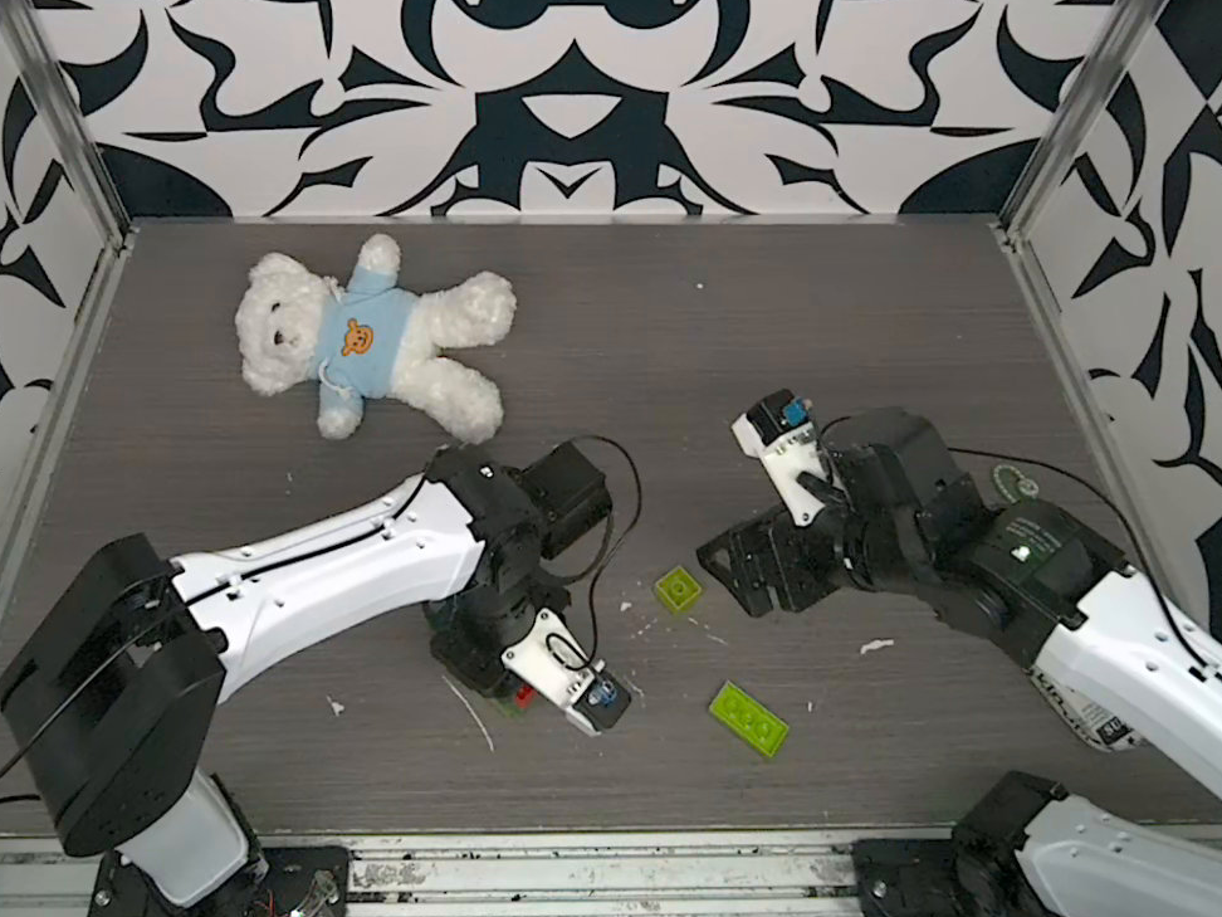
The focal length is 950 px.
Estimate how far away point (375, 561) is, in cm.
52.6
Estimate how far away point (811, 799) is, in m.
0.808
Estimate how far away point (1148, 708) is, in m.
0.485
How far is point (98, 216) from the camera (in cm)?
122.3
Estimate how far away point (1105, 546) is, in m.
0.531
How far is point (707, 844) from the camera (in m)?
0.786
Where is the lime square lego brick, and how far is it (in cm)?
(678, 589), 90.2 cm
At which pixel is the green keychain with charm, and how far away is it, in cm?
(1011, 484), 99.8 cm
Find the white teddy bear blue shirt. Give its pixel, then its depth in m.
(353, 340), 1.010 m
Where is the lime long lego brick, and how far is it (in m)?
(743, 715), 0.842 m
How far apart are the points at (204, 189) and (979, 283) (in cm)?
99.4
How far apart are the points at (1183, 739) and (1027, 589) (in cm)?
9.4
